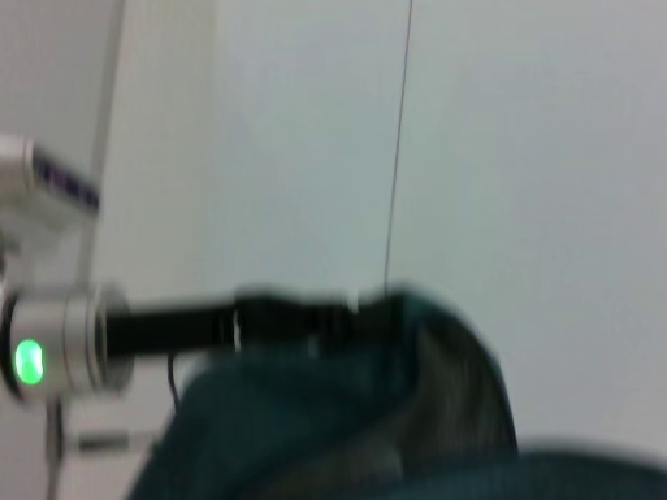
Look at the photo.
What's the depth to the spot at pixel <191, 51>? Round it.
The camera is 116 centimeters from the spot at pixel <191, 51>.
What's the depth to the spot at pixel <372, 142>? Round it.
The camera is 82 centimeters from the spot at pixel <372, 142>.
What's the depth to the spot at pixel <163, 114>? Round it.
The camera is 121 centimeters from the spot at pixel <163, 114>.
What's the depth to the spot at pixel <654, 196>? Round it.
The camera is 57 centimeters from the spot at pixel <654, 196>.
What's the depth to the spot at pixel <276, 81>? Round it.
The camera is 97 centimeters from the spot at pixel <276, 81>.
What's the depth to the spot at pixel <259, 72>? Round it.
The camera is 100 centimeters from the spot at pixel <259, 72>.
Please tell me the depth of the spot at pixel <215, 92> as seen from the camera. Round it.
Maybe 109 centimeters.
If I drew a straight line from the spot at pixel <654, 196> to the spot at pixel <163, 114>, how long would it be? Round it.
About 83 centimeters.
